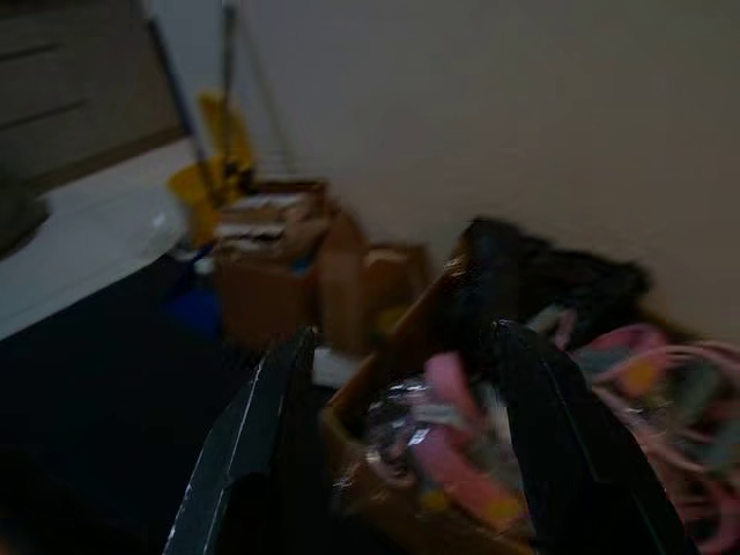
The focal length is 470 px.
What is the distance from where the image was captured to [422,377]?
64.3 centimetres

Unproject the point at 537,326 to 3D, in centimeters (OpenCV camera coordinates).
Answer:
(23.5, 7.8, 66.8)

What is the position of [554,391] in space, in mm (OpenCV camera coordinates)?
(32, 21, 82)

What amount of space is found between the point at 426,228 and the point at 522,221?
23.5cm

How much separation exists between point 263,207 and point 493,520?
2.450ft

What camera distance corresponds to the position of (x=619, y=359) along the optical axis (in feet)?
1.85

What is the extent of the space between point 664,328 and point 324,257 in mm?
615

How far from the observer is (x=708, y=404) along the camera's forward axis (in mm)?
549

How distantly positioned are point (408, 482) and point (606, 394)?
0.25 metres

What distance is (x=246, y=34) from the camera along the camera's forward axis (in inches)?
43.79

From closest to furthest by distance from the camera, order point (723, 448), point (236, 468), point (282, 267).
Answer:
point (236, 468), point (723, 448), point (282, 267)

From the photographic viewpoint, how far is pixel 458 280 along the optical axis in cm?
80.0

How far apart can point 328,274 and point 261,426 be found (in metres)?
0.90

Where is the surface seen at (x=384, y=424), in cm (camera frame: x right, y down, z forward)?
(1.7, 18.9, 58.0)

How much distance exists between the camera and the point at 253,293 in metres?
1.06

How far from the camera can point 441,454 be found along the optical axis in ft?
1.74

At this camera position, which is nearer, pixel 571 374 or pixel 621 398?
pixel 571 374

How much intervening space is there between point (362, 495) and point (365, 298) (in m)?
0.43

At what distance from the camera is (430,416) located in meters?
0.56

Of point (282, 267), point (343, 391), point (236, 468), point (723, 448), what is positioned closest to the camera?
point (236, 468)

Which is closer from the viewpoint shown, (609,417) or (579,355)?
(609,417)

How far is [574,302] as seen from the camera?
685 mm

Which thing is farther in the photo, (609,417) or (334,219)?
(334,219)
